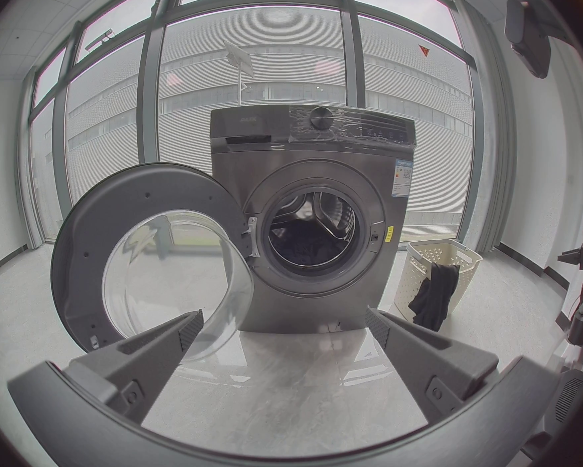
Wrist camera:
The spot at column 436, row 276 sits 21.6 inches from the camera.
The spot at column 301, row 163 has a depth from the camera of 17.0 inches.
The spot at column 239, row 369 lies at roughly 20.9 inches from the camera.
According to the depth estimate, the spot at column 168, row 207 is 9.9 inches from the camera.
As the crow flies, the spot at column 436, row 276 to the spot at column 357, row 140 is 23.0 inches.
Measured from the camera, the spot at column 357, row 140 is 15.8 inches away.
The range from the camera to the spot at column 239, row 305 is 15.0 inches.
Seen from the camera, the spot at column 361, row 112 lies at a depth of 14.9 inches.
